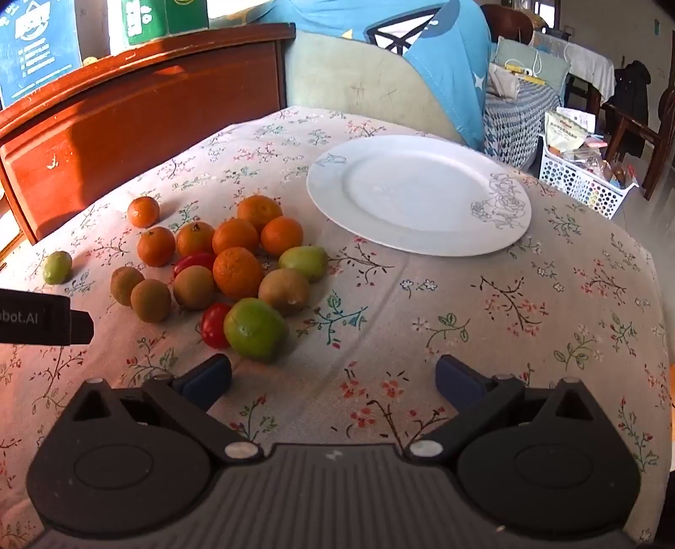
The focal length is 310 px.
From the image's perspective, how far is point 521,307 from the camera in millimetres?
180

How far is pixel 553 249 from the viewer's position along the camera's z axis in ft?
0.714

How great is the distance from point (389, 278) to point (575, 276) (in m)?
0.159

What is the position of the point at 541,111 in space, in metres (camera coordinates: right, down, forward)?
(0.735, -0.610, 0.807)

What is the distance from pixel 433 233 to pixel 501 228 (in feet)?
0.187

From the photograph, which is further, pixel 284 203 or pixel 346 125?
pixel 346 125

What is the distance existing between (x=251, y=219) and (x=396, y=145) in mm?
197

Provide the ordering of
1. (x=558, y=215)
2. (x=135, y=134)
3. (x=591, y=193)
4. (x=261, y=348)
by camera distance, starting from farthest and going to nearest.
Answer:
1. (x=591, y=193)
2. (x=135, y=134)
3. (x=558, y=215)
4. (x=261, y=348)

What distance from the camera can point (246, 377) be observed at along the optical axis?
150 millimetres

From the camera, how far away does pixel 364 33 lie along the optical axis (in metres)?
0.322

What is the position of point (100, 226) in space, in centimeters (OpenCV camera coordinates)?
(-24.5, -6.1, 26.0)

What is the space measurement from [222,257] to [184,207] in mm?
141

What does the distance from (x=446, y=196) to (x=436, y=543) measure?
26.9 centimetres

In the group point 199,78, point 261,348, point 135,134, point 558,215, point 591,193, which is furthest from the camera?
point 591,193

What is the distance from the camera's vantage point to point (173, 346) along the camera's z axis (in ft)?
0.524

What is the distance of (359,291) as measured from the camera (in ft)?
0.631

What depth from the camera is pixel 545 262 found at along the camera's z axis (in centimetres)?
20.8

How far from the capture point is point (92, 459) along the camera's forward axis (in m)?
0.042

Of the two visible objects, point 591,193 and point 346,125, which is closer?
point 346,125

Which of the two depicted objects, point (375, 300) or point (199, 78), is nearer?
point (375, 300)

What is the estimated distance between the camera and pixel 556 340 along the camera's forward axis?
0.159 metres

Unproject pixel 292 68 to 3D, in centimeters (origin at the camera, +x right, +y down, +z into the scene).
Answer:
(-6.8, -35.9, 43.2)

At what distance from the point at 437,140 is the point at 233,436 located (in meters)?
0.353
